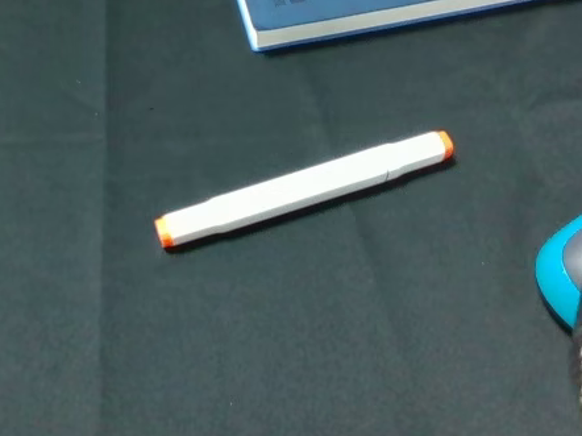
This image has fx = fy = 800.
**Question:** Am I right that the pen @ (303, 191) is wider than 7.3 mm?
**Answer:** yes

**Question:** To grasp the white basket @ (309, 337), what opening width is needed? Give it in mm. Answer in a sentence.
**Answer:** There isn't a white basket in this view.

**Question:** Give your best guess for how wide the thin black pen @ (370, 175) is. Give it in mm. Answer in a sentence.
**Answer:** The camera can't see the thin black pen from here.

